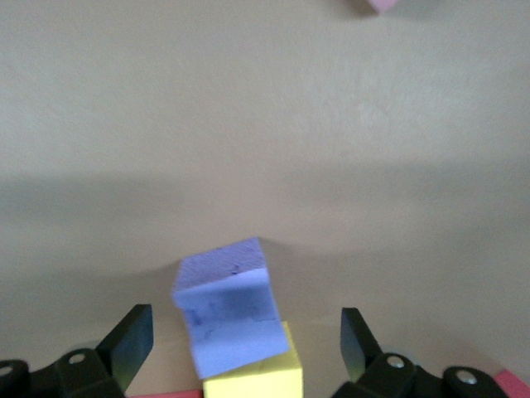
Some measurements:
Is the gap between the fingertips and the yellow block at <258, 382> smaller than 0.04 metres?
A) Yes B) No
Answer: B
depth of the tilted purple block at <225, 308>
A) 0.17 metres B) 0.37 metres C) 0.08 metres
Answer: A
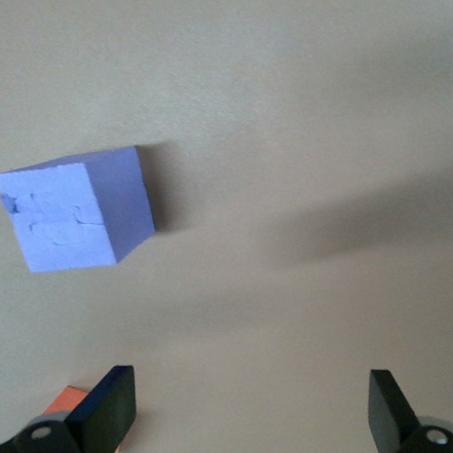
Is the gap between the fingertips and the purple block at <74, 211> smaller than 0.06 metres?
A) Yes B) No
Answer: B
